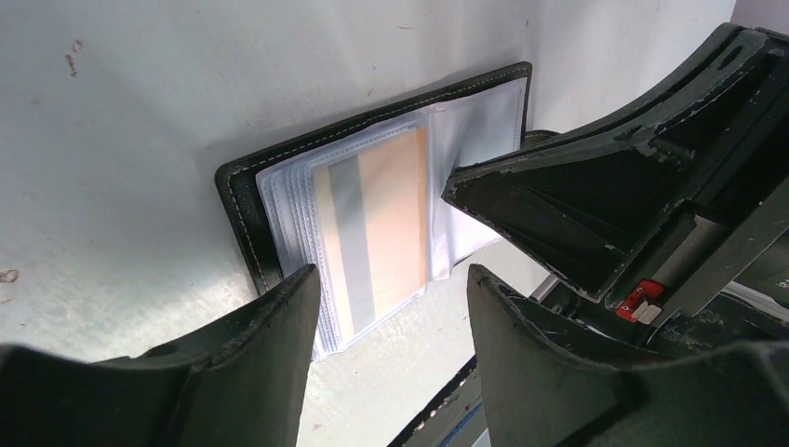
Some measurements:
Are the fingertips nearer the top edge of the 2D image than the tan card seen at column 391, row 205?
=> no
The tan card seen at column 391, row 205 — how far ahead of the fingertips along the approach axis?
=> 0.035 meters
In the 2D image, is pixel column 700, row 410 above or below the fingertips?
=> below
